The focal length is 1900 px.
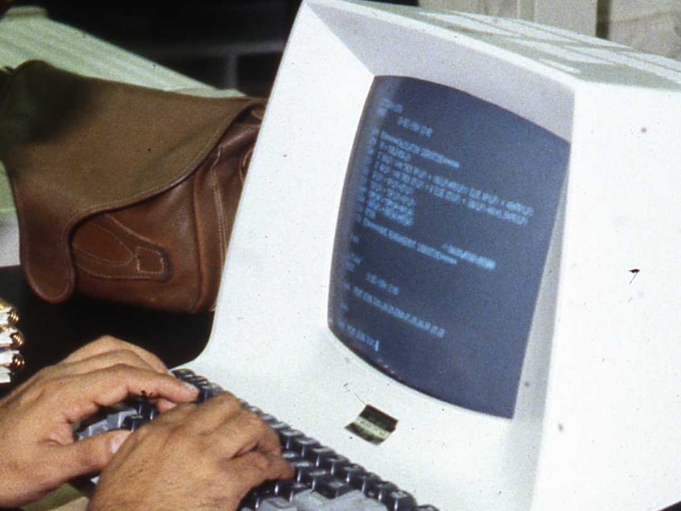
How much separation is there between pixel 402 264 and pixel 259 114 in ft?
1.34

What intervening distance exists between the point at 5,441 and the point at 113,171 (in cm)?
44

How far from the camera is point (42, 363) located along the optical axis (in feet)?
4.87

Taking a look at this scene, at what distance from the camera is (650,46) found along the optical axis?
206 cm

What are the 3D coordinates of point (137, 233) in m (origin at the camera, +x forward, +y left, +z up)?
(1.56, 0.17, 0.02)

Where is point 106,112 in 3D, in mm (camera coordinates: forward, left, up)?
(1660, 205, 126)

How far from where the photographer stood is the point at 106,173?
5.20ft

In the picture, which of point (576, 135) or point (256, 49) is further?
point (256, 49)

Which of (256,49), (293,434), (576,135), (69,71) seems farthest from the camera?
(256,49)

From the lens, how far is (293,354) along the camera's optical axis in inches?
50.3

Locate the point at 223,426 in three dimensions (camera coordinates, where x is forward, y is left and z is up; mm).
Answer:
(1110, 69, -100)

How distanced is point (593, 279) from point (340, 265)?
293 mm

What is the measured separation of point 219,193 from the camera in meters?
1.55

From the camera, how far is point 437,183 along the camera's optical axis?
1.17m

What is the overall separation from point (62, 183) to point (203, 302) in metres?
0.16

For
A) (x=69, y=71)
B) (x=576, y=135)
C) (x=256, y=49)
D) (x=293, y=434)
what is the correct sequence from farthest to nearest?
(x=256, y=49) > (x=69, y=71) > (x=293, y=434) > (x=576, y=135)

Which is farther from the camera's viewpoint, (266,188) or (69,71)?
(69,71)

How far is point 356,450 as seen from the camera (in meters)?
1.18

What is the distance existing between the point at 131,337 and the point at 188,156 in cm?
15

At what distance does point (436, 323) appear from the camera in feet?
3.82

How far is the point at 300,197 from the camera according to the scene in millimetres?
1270

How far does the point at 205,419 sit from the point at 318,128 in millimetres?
240

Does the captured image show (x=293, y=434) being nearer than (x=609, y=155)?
No
